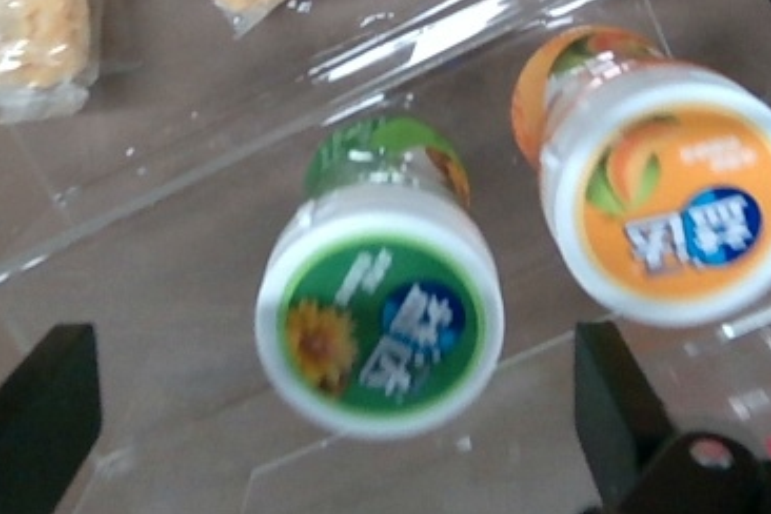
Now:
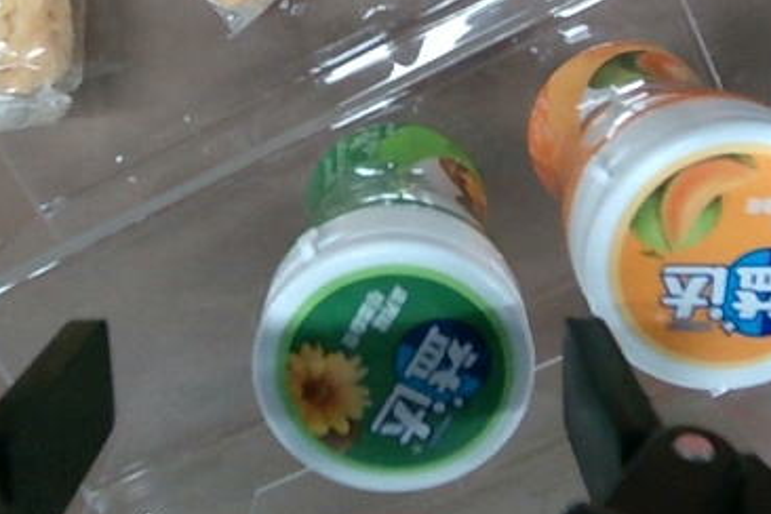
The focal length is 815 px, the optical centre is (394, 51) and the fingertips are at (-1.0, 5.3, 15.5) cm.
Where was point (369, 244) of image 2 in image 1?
[359, 213]
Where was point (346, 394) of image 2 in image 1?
[337, 347]
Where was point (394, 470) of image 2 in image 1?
[380, 415]
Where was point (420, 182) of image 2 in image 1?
[407, 166]
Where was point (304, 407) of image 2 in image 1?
[300, 358]
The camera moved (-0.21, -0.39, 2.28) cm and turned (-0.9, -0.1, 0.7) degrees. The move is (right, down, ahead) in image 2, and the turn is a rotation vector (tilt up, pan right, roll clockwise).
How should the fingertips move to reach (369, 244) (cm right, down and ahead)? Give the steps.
Match in image 1: (359, 213)
Lens distortion: small
Corrected for the turn = (359, 213) rotated by (0.9, 0.1, -0.7) degrees = (362, 200)
Shift in y = 200 - 244 = -44 px
Pixels from centre = 200 - 51 = 149 px
Depth = (focal length * move down - pixels from centre * move ahead) / shift = (815 * (-0.39) - 149 * 2.28) / (-44) = (-317.85 - 339.72) / (-44) = -657.57 / (-44) = 14.9 cm
Right of the camera = (x - centre x) * depth / focal length = (369 - 394) * 14.9 / 815 = -0.5 cm
Down from the camera = (y - centre y) * depth / focal length = (244 - 51) * 14.9 / 815 = 3.5 cm
From the fingertips = (right, down, depth) - fingertips = (-0.5, 3.5, 14.9) - (-1.0, 5.3, 15.5) = (0.5, -1.8, -0.6) cm
Between the fingers? no
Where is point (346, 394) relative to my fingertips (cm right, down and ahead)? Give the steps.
Match in image 1: (337, 347)
Lens distortion: small
Corrected for the turn = (337, 347) rotated by (0.9, 0.1, -0.7) degrees = (342, 333)
Shift in y = 333 - 394 = -61 px
Pixels from centre = 333 - 51 = 282 px
Depth = (focal length * move down - pixels from centre * move ahead) / shift = (815 * (-0.39) - 282 * 2.28) / (-61) = (-317.85 - 642.96) / (-61) = -960.81 / (-61) = 15.8 cm
Right of the camera = (x - centre x) * depth / focal length = (346 - 394) * 15.8 / 815 = -0.9 cm
Down from the camera = (y - centre y) * depth / focal length = (394 - 51) * 15.8 / 815 = 6.6 cm
From the fingertips = (right, down, depth) - fingertips = (-0.9, 6.6, 15.8) - (-1.0, 5.3, 15.5) = (0.1, 1.3, 0.3) cm
Between the fingers? maybe
